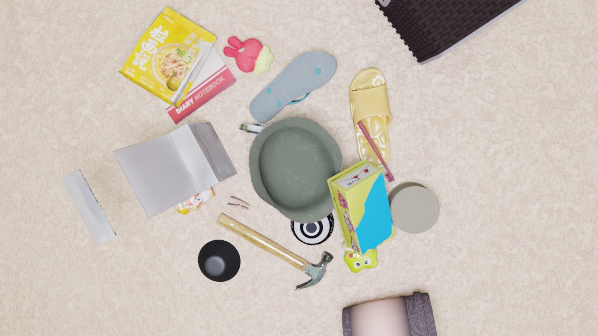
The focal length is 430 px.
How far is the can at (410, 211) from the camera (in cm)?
112.3
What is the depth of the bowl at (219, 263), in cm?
119.2
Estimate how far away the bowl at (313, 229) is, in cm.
115.3
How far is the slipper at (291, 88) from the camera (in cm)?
113.7
